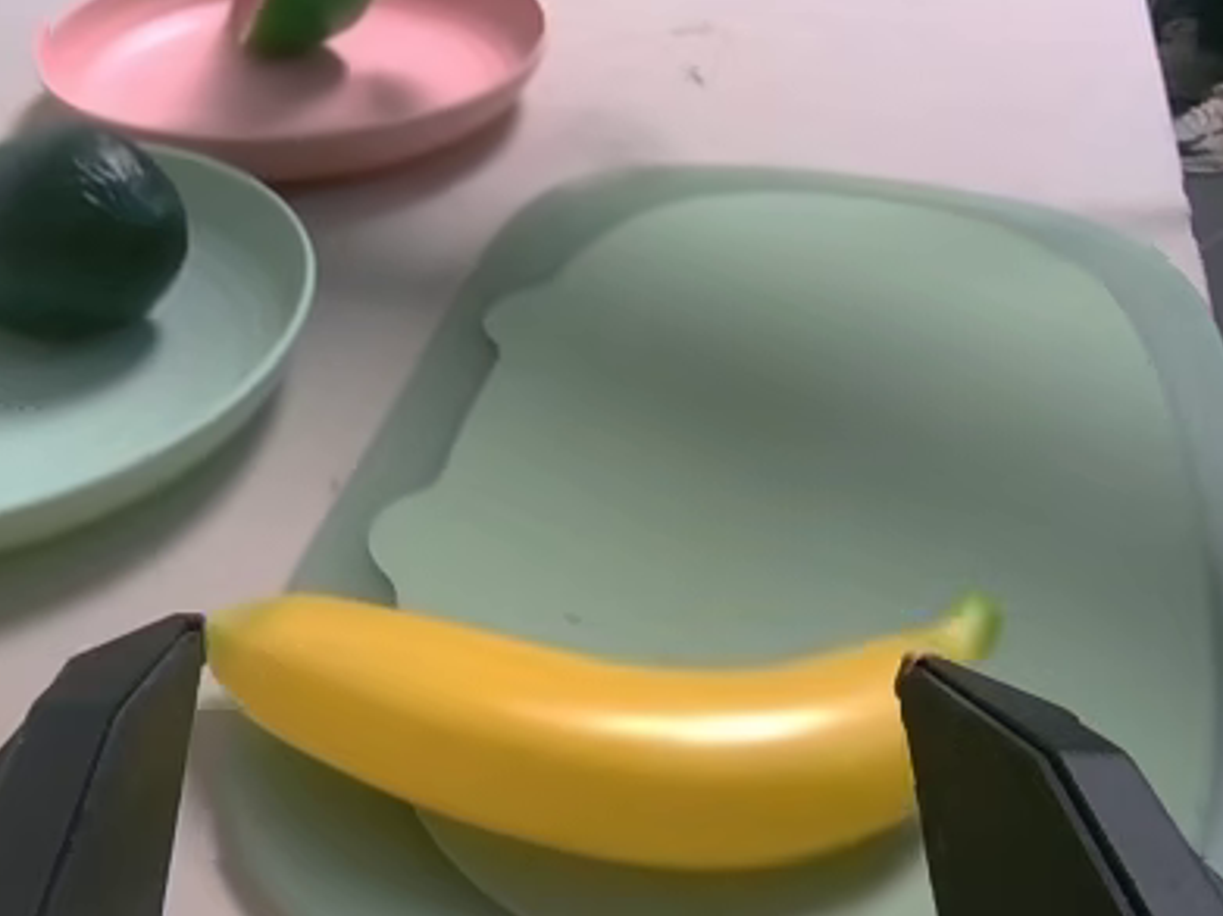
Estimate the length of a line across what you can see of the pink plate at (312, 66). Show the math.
True size ~ 18.2 cm
Edge pixels: (42, 76), (536, 59)
Size in the image = sqrt((536 - 42)**2 + (76 - 59)**2) = 494 px
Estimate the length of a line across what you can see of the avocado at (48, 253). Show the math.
True size ~ 5.3 cm
Edge pixels: (11, 140), (76, 336)
Size in the image = sqrt((76 - 11)**2 + (336 - 140)**2) = 206 px
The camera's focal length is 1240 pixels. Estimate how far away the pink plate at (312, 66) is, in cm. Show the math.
Distance from the camera = focal length * true size / size in the image = 1240 * 18.2 / 494 = 45.7 cm
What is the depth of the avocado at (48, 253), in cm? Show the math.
Distance from the camera = focal length * true size / size in the image = 1240 * 5.3 / 206 = 31.9 cm
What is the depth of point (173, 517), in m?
0.307
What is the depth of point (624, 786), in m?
0.204
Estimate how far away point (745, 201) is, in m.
0.399
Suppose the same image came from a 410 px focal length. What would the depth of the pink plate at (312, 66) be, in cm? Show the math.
Distance from the camera = focal length * true size / size in the image = 410 * 18.2 / 494 = 15.1 cm
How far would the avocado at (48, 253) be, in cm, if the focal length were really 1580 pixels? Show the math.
Distance from the camera = focal length * true size / size in the image = 1580 * 5.3 / 206 = 40.7 cm
